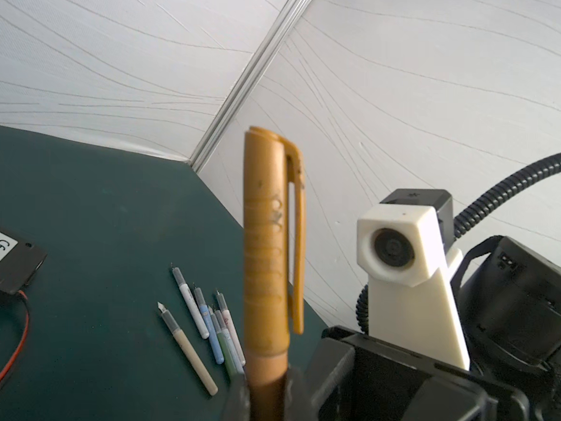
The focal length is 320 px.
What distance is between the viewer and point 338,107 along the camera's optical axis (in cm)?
73.0

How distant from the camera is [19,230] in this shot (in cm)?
35.0

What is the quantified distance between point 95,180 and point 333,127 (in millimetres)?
494

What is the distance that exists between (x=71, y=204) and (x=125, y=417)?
0.286 m

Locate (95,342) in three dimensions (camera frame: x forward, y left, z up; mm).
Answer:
(317, 190, -126)

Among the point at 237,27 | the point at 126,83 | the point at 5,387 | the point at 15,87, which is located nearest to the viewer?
the point at 5,387

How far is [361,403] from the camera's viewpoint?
0.173m

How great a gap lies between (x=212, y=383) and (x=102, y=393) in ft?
0.391

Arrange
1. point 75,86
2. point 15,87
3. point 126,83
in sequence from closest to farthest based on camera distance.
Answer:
point 15,87, point 75,86, point 126,83

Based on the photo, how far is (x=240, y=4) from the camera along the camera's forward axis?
0.659 m

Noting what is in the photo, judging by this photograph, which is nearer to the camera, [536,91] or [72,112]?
[72,112]

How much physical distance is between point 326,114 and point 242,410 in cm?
71.7

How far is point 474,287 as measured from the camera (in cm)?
21.7

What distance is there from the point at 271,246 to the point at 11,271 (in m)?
0.324

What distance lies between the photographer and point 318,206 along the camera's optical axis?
2.434ft

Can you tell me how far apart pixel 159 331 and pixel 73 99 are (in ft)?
1.333

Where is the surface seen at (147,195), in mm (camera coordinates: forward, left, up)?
(588, 252, 26)

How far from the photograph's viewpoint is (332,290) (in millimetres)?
724

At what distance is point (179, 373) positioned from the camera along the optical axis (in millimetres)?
357

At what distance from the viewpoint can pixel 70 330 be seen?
0.308 meters

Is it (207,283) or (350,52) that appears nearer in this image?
(207,283)

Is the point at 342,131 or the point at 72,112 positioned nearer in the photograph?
the point at 72,112

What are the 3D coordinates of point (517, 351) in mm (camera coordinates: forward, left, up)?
(200, -139, -78)
